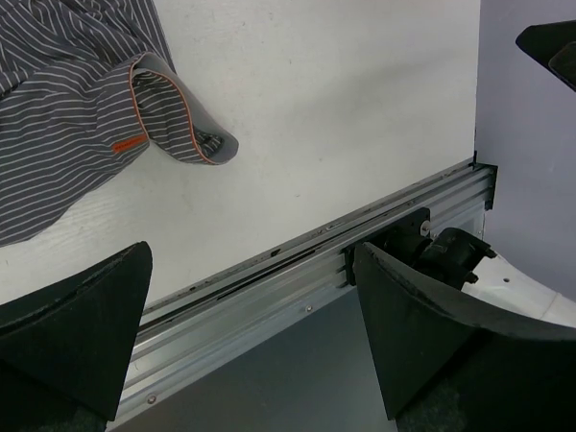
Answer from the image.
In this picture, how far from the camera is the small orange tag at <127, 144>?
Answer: 32.2 centimeters
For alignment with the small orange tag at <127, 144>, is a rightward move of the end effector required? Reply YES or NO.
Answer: NO
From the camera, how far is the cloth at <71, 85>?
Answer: 29.4 centimeters
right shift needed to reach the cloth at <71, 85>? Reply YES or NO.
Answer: NO
